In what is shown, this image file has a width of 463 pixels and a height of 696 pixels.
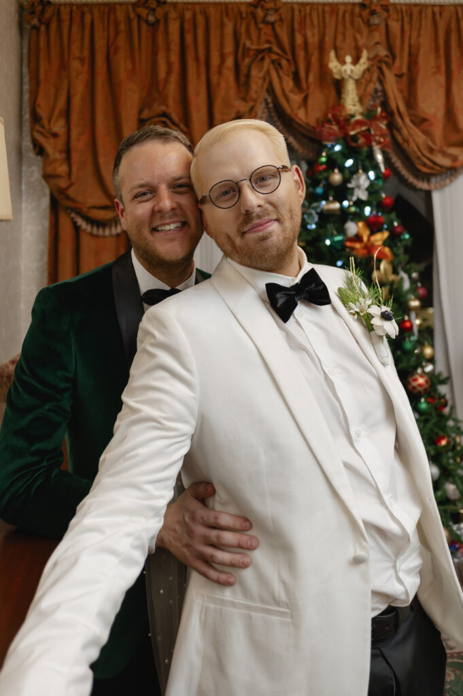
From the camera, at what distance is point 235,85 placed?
4273 millimetres

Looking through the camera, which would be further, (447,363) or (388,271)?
(447,363)

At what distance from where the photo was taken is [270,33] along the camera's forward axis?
13.9ft

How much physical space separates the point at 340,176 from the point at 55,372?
2958mm

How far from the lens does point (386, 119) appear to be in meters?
4.09

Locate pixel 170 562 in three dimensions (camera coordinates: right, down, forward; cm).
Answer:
(-15, 53, 145)

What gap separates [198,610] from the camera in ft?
3.94

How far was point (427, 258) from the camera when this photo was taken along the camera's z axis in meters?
4.88

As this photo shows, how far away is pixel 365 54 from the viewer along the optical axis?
4.16 m

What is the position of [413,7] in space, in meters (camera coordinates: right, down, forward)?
(1.37, -2.55, 4.38)

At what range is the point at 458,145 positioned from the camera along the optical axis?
439cm

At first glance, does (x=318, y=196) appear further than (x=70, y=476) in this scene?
Yes

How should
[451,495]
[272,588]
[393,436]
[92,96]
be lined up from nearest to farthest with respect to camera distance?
1. [272,588]
2. [393,436]
3. [451,495]
4. [92,96]

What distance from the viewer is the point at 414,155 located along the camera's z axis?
4398 millimetres

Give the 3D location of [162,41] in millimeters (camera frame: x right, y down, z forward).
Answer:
(-503, -2221, 4230)

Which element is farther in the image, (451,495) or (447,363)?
(447,363)

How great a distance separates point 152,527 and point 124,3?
434 cm

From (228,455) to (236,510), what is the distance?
130mm

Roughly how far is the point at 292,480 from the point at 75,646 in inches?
20.4

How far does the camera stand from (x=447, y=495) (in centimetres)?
363

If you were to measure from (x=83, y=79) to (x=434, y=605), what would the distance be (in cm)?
407

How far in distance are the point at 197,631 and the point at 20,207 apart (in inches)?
155

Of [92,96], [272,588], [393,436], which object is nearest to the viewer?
[272,588]
